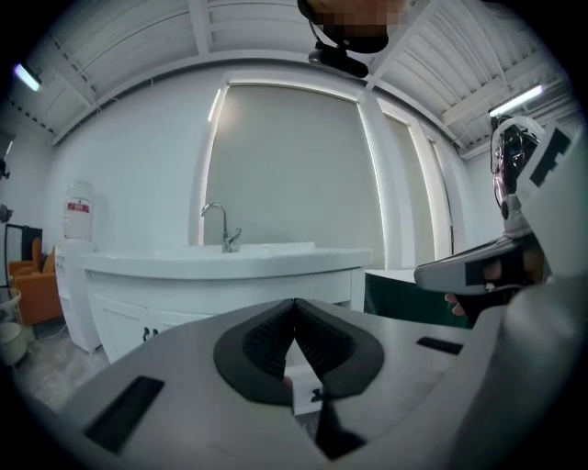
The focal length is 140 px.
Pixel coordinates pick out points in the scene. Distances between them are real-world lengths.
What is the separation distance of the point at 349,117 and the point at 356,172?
0.765 meters

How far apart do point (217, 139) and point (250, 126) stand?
308 millimetres

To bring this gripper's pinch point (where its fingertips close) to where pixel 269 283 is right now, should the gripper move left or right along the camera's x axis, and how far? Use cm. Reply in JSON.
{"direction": "left", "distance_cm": 6.3}

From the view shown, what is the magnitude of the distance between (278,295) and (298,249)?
487 millimetres

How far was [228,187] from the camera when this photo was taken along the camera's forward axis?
933mm

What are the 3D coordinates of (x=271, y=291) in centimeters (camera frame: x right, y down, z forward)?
(-5.1, 14.1, 31.6)

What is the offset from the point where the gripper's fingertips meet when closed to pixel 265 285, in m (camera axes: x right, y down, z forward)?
(-0.072, 0.073, 0.204)

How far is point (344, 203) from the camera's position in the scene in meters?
1.115

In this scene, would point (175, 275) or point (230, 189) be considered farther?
point (230, 189)

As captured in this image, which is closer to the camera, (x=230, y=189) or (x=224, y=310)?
(x=224, y=310)

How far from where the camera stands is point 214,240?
2.898 feet

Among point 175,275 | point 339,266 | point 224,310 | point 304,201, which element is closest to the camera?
point 175,275

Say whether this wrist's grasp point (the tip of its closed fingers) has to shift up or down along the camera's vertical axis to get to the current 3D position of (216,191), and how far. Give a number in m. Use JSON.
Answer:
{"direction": "up", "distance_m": 0.356}

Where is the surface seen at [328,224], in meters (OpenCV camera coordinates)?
(0.280, -0.067, 1.069)

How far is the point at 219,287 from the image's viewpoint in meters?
0.290

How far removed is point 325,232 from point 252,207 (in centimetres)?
58.0

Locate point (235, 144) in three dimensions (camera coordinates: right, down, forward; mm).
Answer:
(-462, -718, 968)

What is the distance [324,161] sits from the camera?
3.653 feet

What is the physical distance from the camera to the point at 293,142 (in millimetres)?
1069

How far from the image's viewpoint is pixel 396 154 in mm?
1147

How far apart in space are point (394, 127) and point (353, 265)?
226.0 cm

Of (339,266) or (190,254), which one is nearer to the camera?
(339,266)

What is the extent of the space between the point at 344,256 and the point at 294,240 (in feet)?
2.147

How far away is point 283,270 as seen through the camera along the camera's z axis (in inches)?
12.41

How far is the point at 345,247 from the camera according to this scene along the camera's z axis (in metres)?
1.086

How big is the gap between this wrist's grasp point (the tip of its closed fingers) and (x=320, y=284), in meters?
0.254

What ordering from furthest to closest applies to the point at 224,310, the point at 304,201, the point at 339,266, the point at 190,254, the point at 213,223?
the point at 304,201
the point at 213,223
the point at 190,254
the point at 339,266
the point at 224,310
